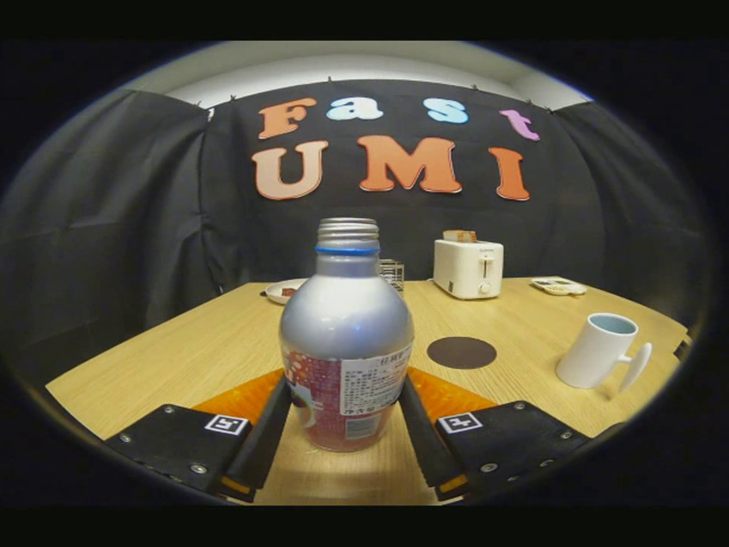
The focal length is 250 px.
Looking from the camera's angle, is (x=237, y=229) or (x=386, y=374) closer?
(x=386, y=374)

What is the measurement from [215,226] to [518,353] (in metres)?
1.113

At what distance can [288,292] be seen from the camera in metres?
0.619

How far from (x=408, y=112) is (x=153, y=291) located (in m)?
1.274

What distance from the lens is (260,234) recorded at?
0.938 metres

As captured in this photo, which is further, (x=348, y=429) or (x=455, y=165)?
(x=455, y=165)

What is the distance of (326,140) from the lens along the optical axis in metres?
0.823

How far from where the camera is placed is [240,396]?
97mm

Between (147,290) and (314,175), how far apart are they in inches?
32.25

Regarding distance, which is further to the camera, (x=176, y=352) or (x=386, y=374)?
(x=176, y=352)

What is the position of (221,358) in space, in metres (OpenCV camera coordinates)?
(-0.199, 0.137, 0.290)

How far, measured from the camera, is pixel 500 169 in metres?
0.777

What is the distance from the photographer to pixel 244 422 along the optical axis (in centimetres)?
7.0

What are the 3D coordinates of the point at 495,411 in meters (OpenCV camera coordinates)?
(0.056, 0.063, 0.076)

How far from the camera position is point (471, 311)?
0.495 meters

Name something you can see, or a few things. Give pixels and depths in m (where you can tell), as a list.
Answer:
- white plate (284,290): 0.633 m
- white toaster (468,267): 0.556 m
- silver bottle (346,334): 0.096 m
- white cup (597,353)
- dark round coaster (461,353): 0.314 m
- wooden table (202,357): 0.284 m

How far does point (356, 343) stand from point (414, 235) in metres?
0.819

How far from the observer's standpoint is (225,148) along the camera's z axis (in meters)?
0.839
